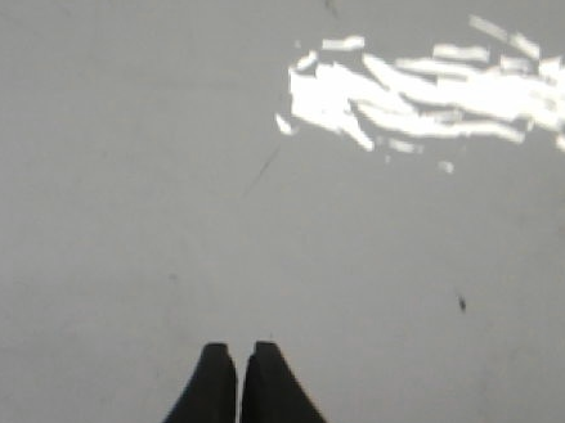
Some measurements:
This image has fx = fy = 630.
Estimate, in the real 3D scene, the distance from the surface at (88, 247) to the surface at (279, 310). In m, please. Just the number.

0.055

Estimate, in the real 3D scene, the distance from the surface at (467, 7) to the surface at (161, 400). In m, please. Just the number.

0.149

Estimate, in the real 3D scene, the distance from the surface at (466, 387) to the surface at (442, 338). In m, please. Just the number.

0.014

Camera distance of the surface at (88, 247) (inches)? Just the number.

6.8

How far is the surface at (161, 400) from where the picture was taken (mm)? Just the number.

163

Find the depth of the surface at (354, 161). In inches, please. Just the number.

7.3

